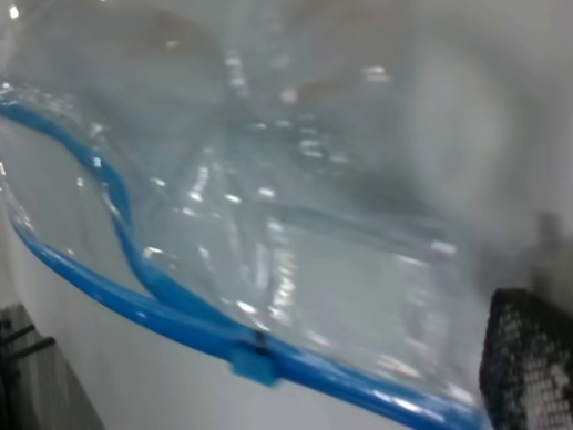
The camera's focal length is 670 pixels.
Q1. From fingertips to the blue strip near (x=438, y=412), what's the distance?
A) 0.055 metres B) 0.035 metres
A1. A) 0.055 metres

